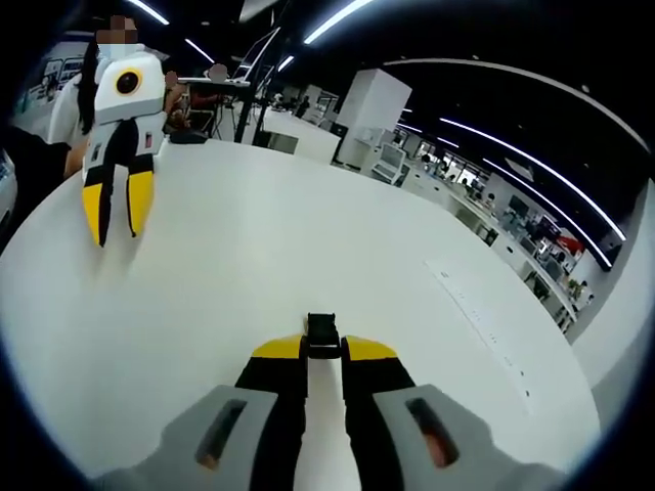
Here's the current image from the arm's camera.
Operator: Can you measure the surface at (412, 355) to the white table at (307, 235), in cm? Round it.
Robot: Somewhere around 18 cm.
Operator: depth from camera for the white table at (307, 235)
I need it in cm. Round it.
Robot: It's 27 cm away.
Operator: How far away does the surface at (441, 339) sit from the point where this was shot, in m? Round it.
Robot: Estimated at 0.20 m.
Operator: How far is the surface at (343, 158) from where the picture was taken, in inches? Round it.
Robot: Approximately 179 in.
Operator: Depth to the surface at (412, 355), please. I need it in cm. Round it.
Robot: The camera is 17 cm from the surface at (412, 355).
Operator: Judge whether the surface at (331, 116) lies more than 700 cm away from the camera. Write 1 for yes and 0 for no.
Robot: 0
